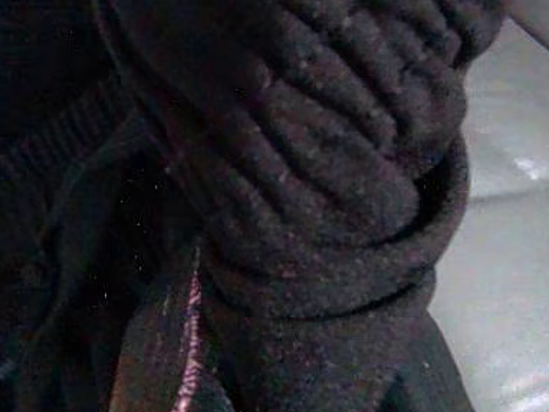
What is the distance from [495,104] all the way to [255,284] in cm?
68.6

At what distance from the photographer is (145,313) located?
68 mm

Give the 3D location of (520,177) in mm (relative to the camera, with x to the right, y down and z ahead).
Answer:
(250, -31, 619)

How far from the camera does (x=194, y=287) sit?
0.062 metres

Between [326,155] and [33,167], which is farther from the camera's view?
[33,167]

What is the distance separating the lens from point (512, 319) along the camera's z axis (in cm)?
49.1

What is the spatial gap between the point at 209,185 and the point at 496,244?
0.515 metres

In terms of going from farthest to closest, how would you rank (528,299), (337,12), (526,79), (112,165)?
(526,79), (528,299), (112,165), (337,12)

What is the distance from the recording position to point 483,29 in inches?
2.78

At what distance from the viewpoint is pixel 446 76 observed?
0.066 m

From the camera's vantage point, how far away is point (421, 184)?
2.71 inches

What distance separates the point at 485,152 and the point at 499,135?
0.151ft

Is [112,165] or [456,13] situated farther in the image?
[112,165]

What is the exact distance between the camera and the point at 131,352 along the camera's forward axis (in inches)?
2.60

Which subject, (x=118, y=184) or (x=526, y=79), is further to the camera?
(x=526, y=79)

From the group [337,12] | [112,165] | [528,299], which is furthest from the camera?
[528,299]

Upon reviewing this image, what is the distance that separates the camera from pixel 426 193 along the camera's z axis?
0.069 m

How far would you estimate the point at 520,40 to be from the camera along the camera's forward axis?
811 millimetres

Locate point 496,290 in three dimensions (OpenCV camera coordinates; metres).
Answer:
(0.180, 0.068, 0.503)

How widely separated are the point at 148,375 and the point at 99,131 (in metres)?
0.055

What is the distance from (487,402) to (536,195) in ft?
0.788

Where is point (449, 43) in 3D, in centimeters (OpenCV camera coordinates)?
(1.9, -1.8, 6.3)
